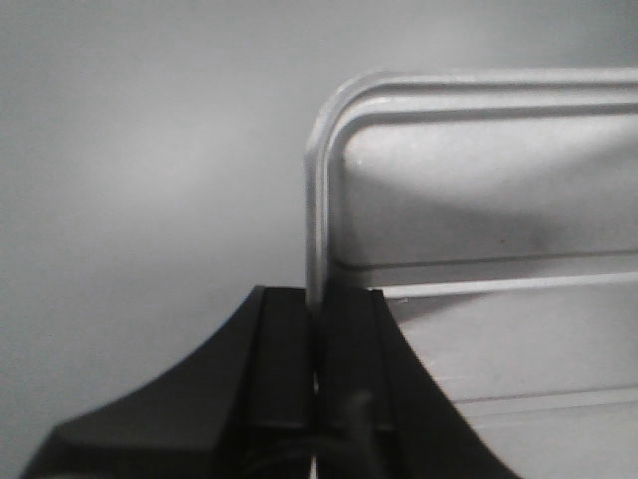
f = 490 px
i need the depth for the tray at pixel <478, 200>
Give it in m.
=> Roughly 0.146 m from the viewpoint.
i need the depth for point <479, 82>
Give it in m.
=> Looks like 0.129 m.
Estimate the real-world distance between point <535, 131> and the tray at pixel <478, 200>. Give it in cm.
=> It's about 2.5 cm.
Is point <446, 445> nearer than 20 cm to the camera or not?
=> Yes
